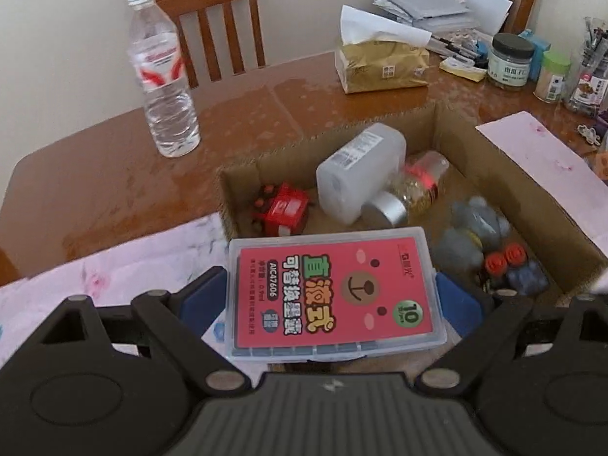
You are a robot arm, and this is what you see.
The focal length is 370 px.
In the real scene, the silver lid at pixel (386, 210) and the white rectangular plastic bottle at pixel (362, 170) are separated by 40 mm, point to point.
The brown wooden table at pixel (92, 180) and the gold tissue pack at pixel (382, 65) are 440 mm apart.
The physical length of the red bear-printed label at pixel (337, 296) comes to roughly 73 mm.
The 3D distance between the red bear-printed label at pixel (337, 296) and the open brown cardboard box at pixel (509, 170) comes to 242 mm.
